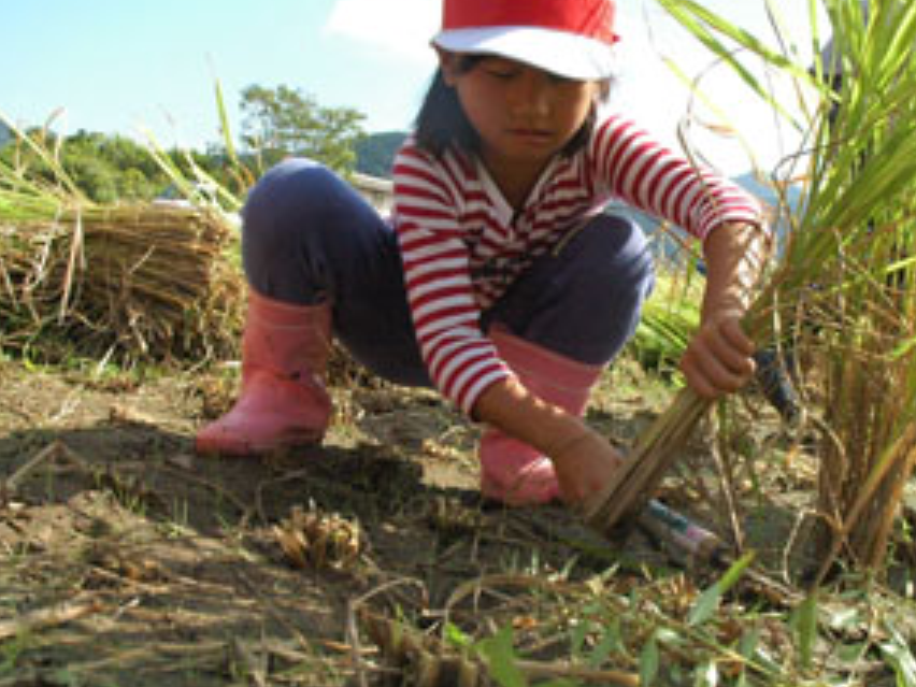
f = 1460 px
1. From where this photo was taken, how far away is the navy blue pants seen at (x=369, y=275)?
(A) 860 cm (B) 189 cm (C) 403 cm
B
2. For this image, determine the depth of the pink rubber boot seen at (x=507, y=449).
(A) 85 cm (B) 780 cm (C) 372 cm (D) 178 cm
D
